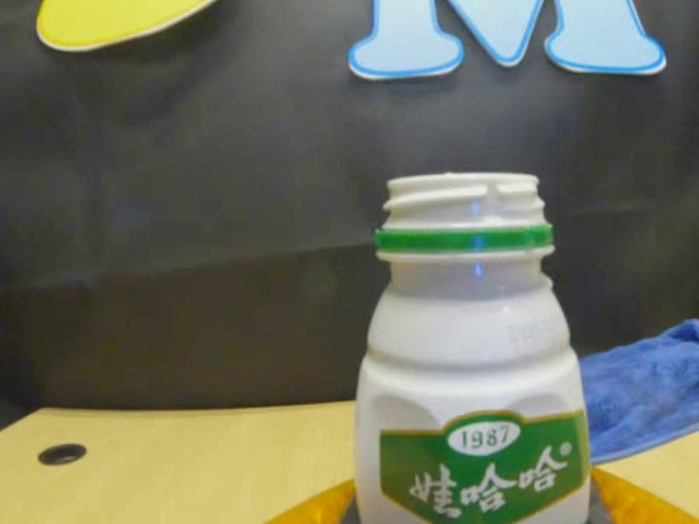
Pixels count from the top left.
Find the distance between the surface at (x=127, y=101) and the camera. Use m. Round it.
0.49
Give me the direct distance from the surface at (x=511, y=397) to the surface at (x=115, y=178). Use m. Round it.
0.53
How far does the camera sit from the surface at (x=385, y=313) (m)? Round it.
0.10
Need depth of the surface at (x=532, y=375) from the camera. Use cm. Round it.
9
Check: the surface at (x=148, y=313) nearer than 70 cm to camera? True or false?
True
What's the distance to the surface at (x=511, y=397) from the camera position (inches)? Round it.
3
